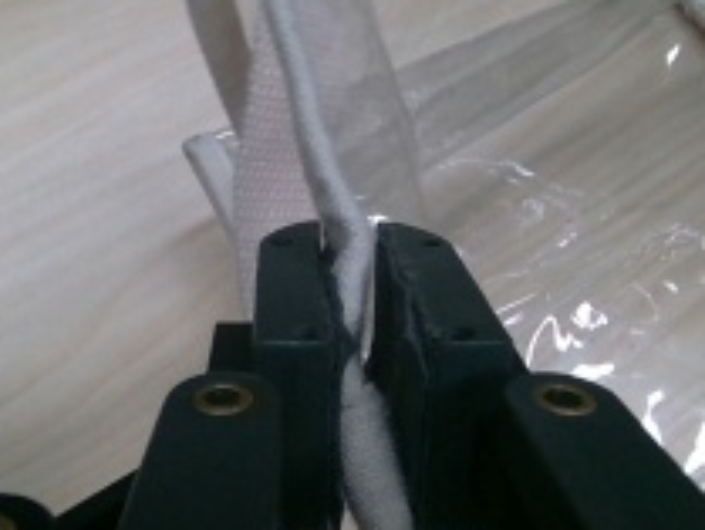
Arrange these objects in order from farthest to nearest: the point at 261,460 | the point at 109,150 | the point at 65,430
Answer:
the point at 109,150 > the point at 65,430 > the point at 261,460

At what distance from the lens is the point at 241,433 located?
0.225ft

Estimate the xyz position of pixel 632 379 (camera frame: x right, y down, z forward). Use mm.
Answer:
(106, 44, 291)

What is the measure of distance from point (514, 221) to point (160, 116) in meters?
0.145

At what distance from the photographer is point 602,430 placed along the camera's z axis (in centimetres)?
7.3

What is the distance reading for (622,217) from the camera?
0.309m

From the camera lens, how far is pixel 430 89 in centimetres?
30.4

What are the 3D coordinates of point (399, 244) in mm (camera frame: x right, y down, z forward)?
(7, -3, 109)

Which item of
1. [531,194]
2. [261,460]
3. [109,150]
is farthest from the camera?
[531,194]

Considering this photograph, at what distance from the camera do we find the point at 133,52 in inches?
11.12

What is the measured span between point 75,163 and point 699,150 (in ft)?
0.848

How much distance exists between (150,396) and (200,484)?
0.655 feet

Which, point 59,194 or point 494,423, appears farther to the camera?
point 59,194

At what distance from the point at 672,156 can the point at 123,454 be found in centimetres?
25.2

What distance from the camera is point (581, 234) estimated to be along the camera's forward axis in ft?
0.994

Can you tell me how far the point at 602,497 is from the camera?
0.063 metres

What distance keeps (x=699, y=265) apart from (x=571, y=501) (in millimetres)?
276

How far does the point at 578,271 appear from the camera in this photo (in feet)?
0.978

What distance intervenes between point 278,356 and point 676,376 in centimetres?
25.3

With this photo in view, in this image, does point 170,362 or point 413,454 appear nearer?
point 413,454

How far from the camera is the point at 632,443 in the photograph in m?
0.071

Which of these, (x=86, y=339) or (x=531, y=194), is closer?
(x=86, y=339)

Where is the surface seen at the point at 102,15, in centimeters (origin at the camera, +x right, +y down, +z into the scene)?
(-10.0, -10.0, 28.4)
